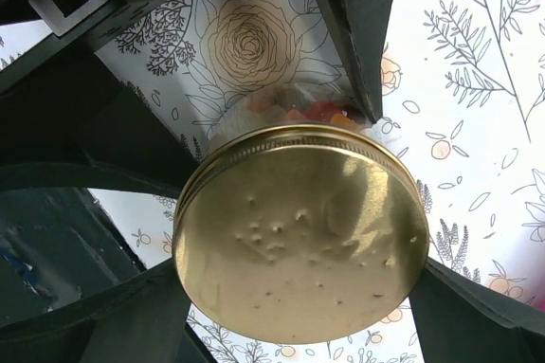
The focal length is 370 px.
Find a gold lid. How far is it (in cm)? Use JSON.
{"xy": [301, 231], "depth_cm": 11.3}
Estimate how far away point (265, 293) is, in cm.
12.6
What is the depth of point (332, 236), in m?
0.115
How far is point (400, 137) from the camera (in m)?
0.174
